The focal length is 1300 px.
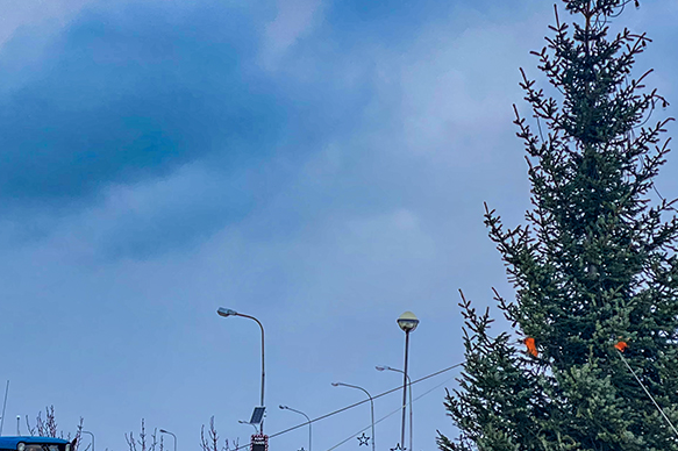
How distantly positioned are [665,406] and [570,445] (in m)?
1.16

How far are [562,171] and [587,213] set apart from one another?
675mm

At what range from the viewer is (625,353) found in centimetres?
1477

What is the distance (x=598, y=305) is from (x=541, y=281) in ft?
2.38

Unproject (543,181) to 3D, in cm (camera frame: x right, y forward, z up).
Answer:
(253, 1601, 53)

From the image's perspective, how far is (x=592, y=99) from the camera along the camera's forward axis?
16.0 m

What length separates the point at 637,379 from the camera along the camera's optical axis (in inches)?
564

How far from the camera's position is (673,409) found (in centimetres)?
1415

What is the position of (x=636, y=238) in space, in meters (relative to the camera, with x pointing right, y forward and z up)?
(3.55, 15.44, -0.16)

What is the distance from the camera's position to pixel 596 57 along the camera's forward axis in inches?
639

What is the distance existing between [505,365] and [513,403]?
0.46m

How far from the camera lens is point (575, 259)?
50.7 ft

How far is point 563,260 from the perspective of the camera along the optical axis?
612 inches

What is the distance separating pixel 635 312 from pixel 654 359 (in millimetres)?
599

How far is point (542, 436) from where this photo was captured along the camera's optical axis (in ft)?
48.2

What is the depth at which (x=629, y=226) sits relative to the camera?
15463mm

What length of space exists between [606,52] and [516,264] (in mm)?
2932

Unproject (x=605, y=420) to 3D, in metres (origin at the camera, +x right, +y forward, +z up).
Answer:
(2.97, 14.28, -2.17)
